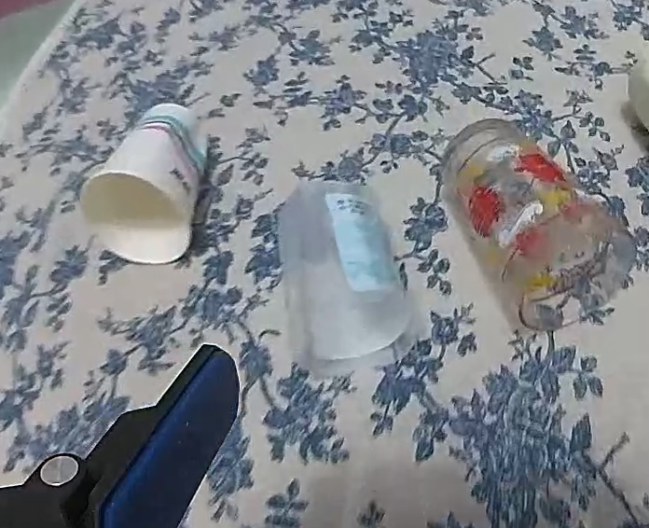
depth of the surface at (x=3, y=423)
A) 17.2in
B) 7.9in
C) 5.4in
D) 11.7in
D)
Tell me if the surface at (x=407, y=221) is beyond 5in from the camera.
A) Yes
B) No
A)
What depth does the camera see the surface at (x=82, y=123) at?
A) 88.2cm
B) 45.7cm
B)
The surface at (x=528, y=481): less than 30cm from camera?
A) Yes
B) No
A)
